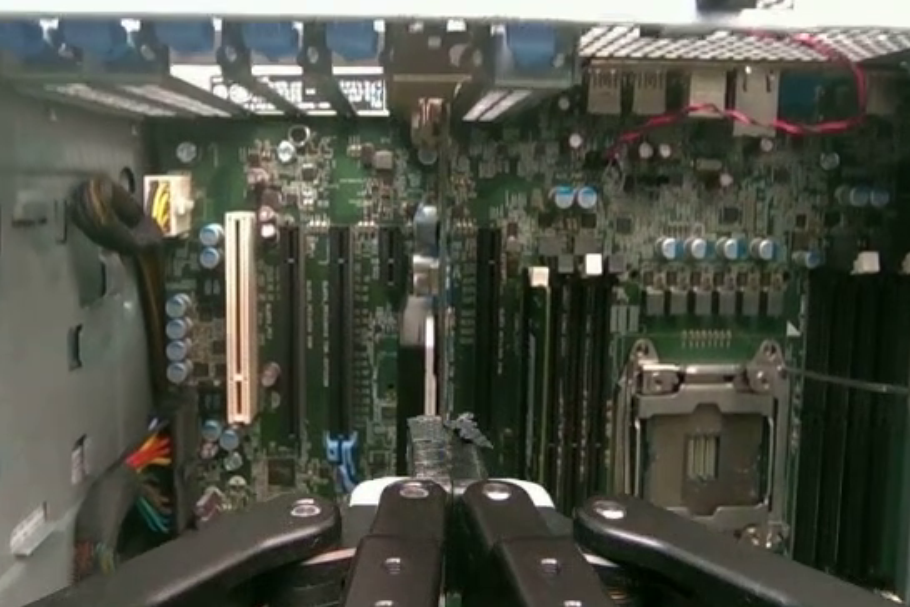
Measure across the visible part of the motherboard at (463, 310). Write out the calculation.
Actual span ≈ 31.0 cm
Edges: (165, 305), (898, 318)
Span in pixels = √((898 − 165)² + (318 − 305)²) = 733 px
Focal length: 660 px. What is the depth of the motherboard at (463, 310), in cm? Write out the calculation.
Depth = focal length × actual span ÷ span in pixels = 660 × 31.0 ÷ 733 = 27.9 cm
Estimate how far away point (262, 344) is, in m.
0.277
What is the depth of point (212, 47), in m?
0.158
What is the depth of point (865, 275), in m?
0.275
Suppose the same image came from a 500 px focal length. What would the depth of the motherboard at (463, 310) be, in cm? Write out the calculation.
Depth = focal length × actual span ÷ span in pixels = 500 × 31.0 ÷ 733 = 21.1 cm
